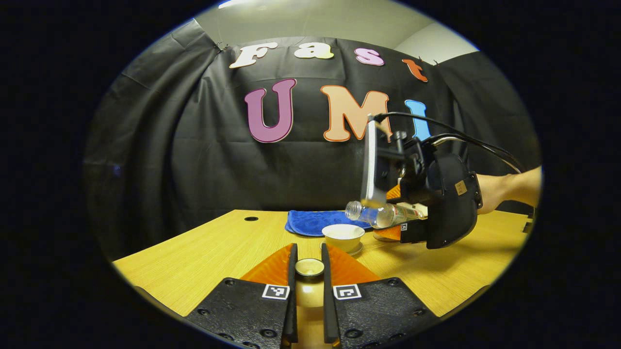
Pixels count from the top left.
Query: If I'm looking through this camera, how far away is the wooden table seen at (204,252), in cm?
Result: Roughly 25 cm.
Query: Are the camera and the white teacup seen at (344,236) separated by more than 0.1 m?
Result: Yep.
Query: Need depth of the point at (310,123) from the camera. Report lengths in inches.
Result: Close to 26 in.
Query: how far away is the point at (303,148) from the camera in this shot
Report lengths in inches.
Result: I'd estimate 26 in.
